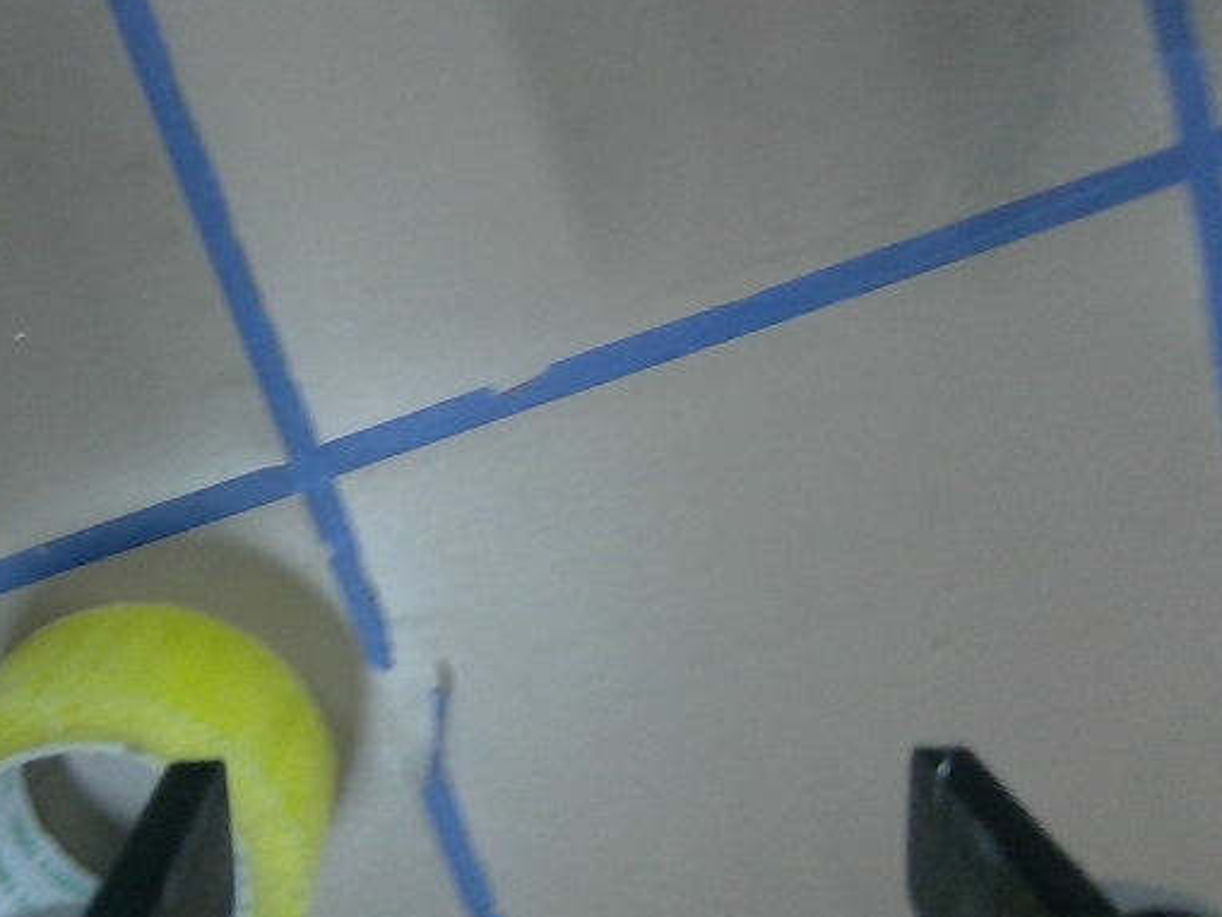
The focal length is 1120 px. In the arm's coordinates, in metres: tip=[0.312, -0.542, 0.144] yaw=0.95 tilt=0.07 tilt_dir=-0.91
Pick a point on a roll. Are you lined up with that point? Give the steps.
Roll: at (150, 687)
Going straight down, the gripper lands at: (537, 503)
Gap right in the picture ≈ -0.095 m
Gap up in the picture ≈ -0.032 m
Picture right, in the arm's axes = (cos(yaw), sin(yaw)) = (cos(0.95), sin(0.95)) = (0.582, 0.813)
Picture up, in the arm's axes = (-sin(yaw), cos(yaw)) = (-0.813, 0.582)
Move = gap right · picture right + gap up · picture up = -0.095 · (0.582, 0.813) + (-0.032) · (-0.813, 0.582) = (-0.029, -0.096) m
Goal = tip + move = (0.312, -0.542) + (-0.029, -0.096) = (0.283, -0.638) m
Distance to move = √((-0.029)² + (-0.096)²) = 0.100 m
Lined up (within 0.02 m)? 0.100 ≥ 0.02, so no
